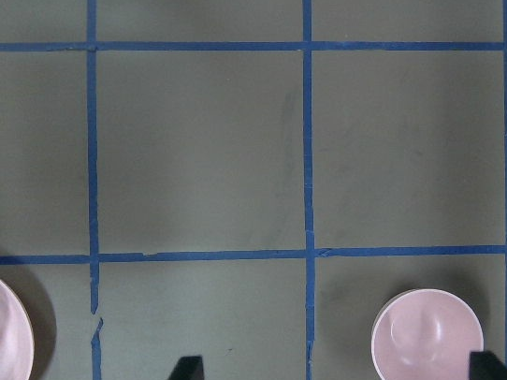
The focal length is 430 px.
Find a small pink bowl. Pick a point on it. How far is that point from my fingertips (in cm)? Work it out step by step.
Where the fingertips would meet: pixel (333, 363), depth ≈ 16.0 cm
Small pink bowl: pixel (427, 331), depth ≈ 50.4 cm
Forward = object depth - fingertip depth = 50.4 - 16.0 = 34.4 cm
Right of the fingertips ≈ 13.4 cm
Down from the fingertips ≈ 8.6 cm
Straight-line distance = sqrt(forward^2 + right^2 + down^2) = sqrt(34.4^2 + 13.4^2 + 8.6^2) = 37.9 cm
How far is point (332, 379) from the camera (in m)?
0.506
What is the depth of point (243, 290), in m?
0.497
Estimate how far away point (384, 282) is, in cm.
50.6
